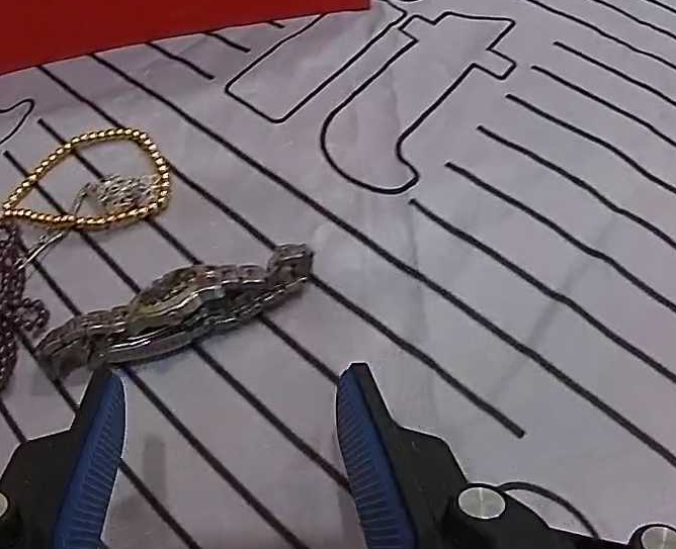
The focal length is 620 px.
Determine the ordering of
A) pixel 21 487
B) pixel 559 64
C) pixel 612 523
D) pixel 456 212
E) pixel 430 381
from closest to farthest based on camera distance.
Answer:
pixel 21 487 < pixel 612 523 < pixel 430 381 < pixel 456 212 < pixel 559 64

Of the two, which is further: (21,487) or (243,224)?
(243,224)

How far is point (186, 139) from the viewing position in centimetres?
20.8

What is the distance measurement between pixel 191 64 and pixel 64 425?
14.2 centimetres

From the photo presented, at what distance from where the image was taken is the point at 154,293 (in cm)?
17.0

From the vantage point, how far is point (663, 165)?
7.15 inches

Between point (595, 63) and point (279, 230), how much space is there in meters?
0.131

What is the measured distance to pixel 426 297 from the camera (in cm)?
17.0

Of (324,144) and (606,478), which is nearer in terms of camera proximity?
(606,478)

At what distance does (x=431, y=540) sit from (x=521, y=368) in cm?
8.6

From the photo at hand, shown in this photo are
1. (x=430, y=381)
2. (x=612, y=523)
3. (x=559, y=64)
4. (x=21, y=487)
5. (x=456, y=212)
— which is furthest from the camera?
(x=559, y=64)

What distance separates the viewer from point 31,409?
0.162 m

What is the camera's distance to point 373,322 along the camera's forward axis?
0.549 ft

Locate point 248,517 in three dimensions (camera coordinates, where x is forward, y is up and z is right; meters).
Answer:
(0.144, -0.059, -0.020)

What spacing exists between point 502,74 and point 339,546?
161mm

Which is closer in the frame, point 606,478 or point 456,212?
point 606,478

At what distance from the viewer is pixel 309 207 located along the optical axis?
0.621ft

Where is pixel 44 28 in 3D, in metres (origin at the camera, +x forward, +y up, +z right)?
(0.224, 0.102, -0.119)

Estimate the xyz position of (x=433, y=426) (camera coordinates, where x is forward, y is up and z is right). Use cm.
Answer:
(15.2, -3.7, 2.4)

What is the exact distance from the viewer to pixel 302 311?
0.172 metres

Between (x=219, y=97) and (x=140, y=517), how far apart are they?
0.144 m

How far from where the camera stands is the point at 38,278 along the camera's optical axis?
0.185m

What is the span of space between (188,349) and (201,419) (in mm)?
21
